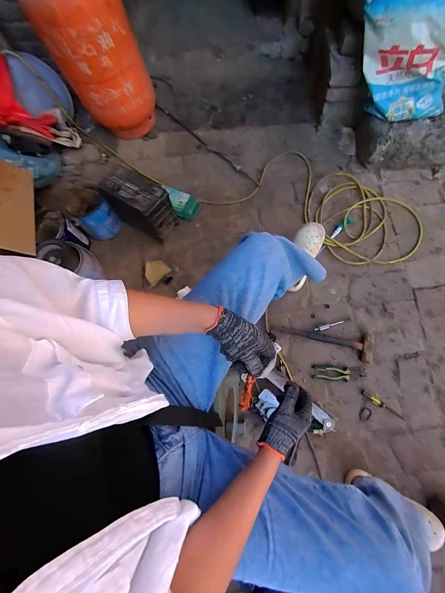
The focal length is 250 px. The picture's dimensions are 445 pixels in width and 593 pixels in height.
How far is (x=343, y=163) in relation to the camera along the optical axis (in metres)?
1.13

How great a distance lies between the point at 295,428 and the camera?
0.41m

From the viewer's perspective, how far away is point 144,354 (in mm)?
468

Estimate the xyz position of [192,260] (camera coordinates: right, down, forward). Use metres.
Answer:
(-0.115, -0.142, 1.095)

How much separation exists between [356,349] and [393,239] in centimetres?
48.1

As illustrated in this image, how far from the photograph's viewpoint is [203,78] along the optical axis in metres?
1.44

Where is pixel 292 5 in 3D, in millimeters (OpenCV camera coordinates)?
(311, -1237, 1141)

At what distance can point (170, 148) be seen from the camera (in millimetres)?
1294

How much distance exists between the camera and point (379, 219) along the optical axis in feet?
3.30

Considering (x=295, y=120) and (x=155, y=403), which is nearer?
(x=155, y=403)

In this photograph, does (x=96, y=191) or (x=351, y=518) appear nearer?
(x=351, y=518)

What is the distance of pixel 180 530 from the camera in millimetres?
283

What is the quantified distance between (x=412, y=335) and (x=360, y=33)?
1.06 metres

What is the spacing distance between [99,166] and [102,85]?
0.32m

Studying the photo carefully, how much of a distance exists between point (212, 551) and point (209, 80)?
1.85m

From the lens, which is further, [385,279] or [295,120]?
[295,120]

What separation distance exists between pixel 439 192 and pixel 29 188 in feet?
5.30

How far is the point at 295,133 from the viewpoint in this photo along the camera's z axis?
3.958 ft

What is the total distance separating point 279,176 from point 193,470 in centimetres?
115.5

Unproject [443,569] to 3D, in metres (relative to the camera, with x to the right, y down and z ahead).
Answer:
(0.645, 0.799, 0.626)

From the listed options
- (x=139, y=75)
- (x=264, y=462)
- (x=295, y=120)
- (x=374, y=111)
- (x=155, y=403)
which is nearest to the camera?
(x=155, y=403)

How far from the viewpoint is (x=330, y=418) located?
0.78 m

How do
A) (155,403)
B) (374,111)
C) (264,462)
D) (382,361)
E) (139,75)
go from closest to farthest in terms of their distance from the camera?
1. (155,403)
2. (264,462)
3. (382,361)
4. (374,111)
5. (139,75)
